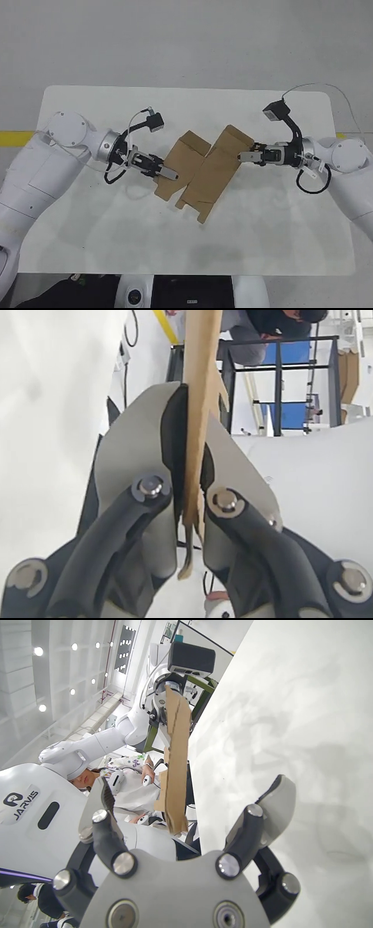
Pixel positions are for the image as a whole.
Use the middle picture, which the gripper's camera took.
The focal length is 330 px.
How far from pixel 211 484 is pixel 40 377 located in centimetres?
26.7

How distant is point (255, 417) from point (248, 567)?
161.99 inches

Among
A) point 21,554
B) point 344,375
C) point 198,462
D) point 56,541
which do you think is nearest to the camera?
point 198,462

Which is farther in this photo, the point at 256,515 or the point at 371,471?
the point at 371,471

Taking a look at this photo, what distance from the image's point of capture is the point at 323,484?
1.392ft

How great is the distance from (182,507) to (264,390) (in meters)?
4.081

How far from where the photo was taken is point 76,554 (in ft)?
0.254

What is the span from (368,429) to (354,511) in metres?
0.107

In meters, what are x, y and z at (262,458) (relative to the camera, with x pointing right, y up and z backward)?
(0.112, 0.008, -0.492)

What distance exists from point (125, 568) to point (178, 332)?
2.493m

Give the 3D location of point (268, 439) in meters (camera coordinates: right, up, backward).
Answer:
(0.130, 0.038, -0.522)

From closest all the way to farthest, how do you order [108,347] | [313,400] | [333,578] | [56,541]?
[333,578] → [56,541] → [108,347] → [313,400]

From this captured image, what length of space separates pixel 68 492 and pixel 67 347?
15.6 cm

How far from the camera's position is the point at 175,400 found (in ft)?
0.396

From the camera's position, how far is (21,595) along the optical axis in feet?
0.243

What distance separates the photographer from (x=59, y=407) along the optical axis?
0.342m

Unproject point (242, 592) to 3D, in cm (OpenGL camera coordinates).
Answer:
(1.4, -3.2, -8.9)

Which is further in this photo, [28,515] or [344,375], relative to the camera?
[344,375]

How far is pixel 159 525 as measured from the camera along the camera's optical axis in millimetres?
91

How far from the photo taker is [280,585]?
7.2 cm

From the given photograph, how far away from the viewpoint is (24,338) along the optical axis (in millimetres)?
283

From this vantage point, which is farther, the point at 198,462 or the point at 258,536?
the point at 198,462

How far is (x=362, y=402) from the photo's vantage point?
191.7cm
